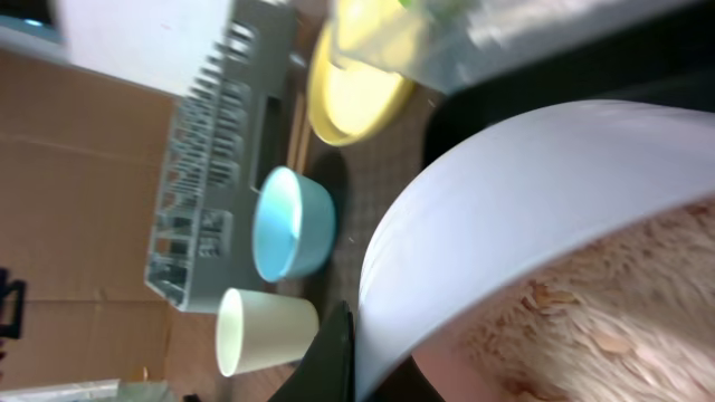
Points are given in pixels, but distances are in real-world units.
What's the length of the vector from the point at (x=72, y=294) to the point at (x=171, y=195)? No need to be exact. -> Around 36 cm
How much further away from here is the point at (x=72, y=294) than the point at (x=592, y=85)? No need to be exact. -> Around 73 cm
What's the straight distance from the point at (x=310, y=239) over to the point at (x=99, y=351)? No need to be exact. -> Around 92 cm
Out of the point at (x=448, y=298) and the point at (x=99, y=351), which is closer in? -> The point at (x=448, y=298)
